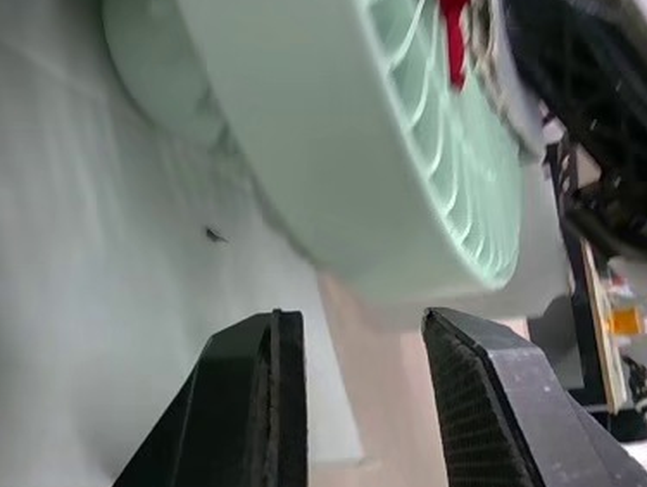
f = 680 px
Question: Camera-to-pale panel @ (25, 258) range?
Answer: 4.5 inches

Question: For the point at (26, 434) and the point at (240, 427), which is farther from the camera?
Answer: the point at (26, 434)

Question: what is distance of the point at (366, 158) to the camera
Answer: 3.6 inches

Question: What depth would a depth sensor at the camera report for the point at (302, 63)?
Answer: 3.3 inches

Question: What depth does the camera see the point at (287, 347) at?
Answer: 3.2 inches

Question: Find the distance between the point at (639, 44) and the camera.
Answer: 6.7 inches

Question: Tell me the distance between the camera and the point at (226, 306).
Answer: 6.7 inches

